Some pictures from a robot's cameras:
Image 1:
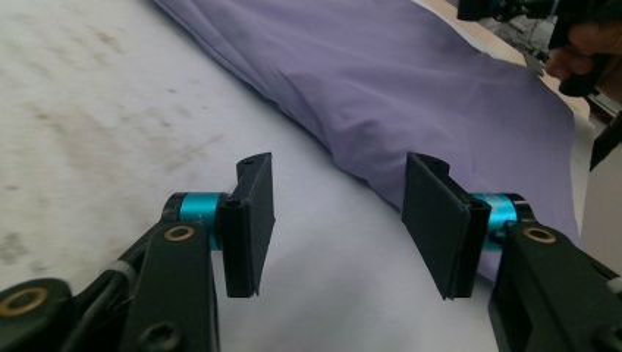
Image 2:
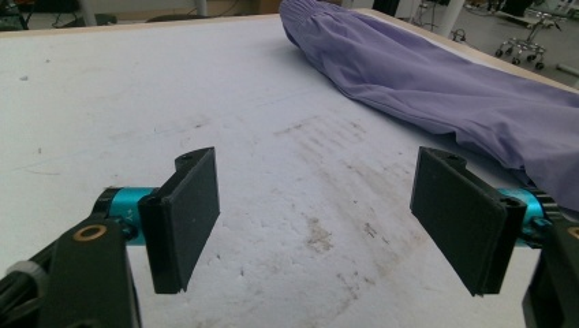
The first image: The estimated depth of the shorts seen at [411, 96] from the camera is 0.195 m.
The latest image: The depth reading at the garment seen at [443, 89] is 0.281 m.
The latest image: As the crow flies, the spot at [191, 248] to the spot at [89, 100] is 0.203 m.
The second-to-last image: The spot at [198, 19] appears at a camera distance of 0.167 m.
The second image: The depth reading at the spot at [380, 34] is 0.321 m.
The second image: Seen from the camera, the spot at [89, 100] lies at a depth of 0.223 m.
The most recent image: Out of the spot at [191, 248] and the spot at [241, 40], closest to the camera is the spot at [191, 248].
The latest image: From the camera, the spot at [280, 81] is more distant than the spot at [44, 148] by 0.108 m.
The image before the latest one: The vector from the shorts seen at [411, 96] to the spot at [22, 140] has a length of 0.186 m.
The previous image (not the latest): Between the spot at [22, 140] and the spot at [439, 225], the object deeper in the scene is the spot at [22, 140].
